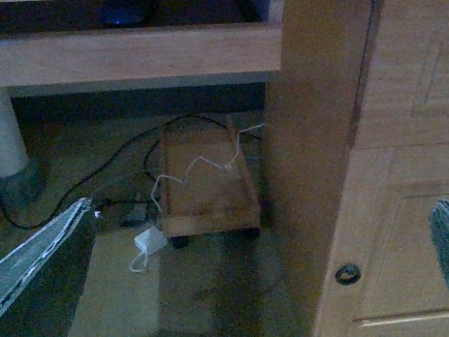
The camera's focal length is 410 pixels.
Input: How much do the fingers need to go left or right to get in line with the pull-out tray at 90,56 (millimeters)? Return JSON. Positive means left.
Output: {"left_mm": 142}
Input: In the direction the gripper is pointing, how far off is the pull-out tray at 90,56 (millimeters)? Return JSON.
Output: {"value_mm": 306}
